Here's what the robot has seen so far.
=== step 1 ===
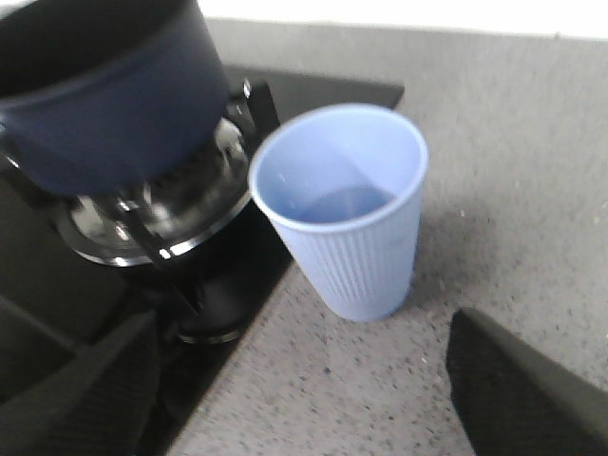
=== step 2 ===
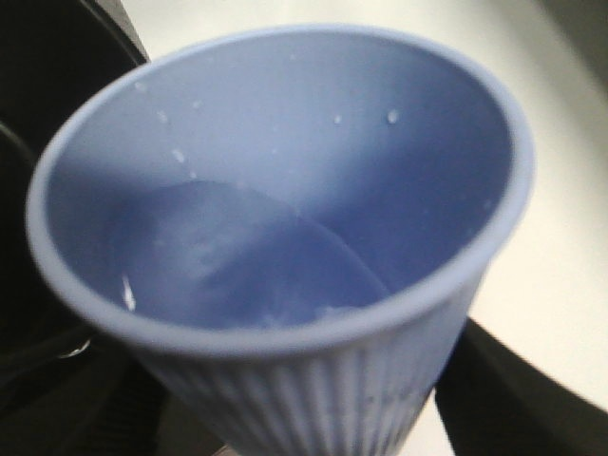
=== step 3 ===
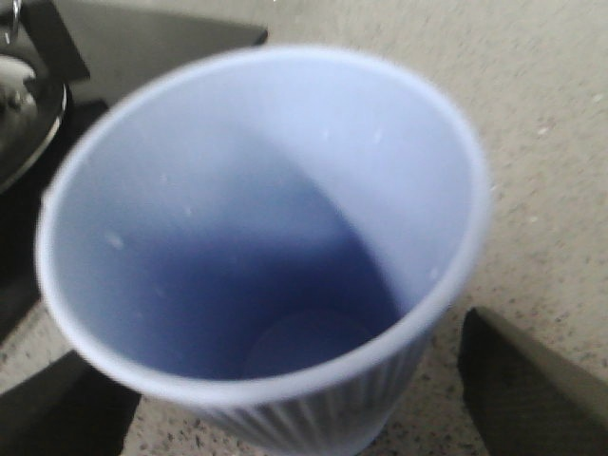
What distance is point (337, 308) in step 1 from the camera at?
10.5 in.
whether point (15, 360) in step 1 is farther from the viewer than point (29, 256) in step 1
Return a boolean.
False
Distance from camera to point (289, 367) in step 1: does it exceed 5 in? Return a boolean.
True
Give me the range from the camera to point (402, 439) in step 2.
4.0 in.
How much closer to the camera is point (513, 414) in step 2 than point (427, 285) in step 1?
8.1 in.
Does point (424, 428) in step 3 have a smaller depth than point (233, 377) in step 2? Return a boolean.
False
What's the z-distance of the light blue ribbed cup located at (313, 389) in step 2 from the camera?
2.5 in.
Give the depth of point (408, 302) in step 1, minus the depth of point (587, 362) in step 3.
4.5 in.
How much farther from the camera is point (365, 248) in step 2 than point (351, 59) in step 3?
1.1 in.
